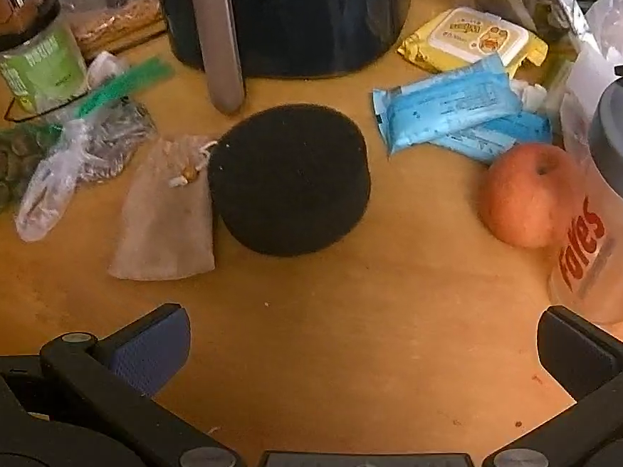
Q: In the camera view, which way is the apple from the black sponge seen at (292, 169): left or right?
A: right
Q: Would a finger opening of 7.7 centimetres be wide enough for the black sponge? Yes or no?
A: no
